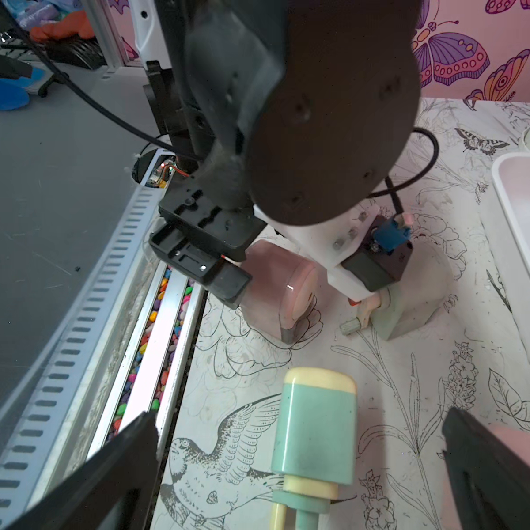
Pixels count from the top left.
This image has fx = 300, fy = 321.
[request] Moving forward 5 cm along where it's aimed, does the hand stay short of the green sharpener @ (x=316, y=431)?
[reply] Yes.
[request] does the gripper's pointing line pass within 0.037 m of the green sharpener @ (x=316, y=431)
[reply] No.
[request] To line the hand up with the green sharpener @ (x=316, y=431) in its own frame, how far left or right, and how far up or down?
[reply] Right by 0.8 cm, then down by 9.0 cm.
